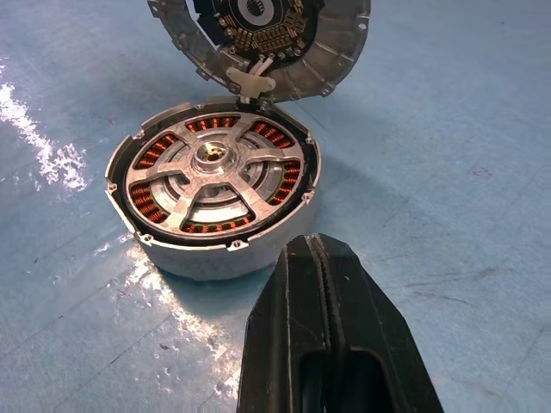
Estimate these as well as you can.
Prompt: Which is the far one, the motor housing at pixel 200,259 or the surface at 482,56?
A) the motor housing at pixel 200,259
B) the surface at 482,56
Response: B) the surface at 482,56

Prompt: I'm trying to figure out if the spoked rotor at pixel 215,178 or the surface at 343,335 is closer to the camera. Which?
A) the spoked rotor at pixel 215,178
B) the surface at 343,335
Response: B) the surface at 343,335

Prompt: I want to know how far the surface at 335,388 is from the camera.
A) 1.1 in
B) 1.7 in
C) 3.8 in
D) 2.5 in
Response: D) 2.5 in

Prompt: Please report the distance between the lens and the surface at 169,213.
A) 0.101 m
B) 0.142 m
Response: B) 0.142 m

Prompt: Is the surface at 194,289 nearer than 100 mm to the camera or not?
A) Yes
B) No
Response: B) No

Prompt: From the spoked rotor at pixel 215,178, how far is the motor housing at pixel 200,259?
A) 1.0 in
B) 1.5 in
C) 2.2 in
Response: B) 1.5 in

